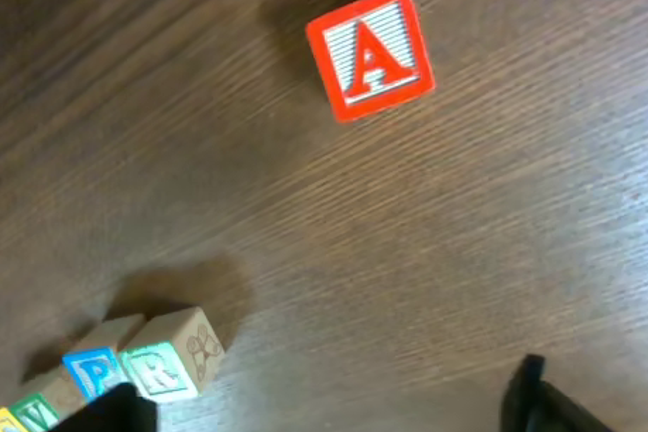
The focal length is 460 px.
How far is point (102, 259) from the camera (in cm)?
22.3
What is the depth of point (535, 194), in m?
0.166
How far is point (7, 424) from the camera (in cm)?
24.3
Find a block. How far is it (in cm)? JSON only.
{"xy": [366, 38], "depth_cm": 13.0}
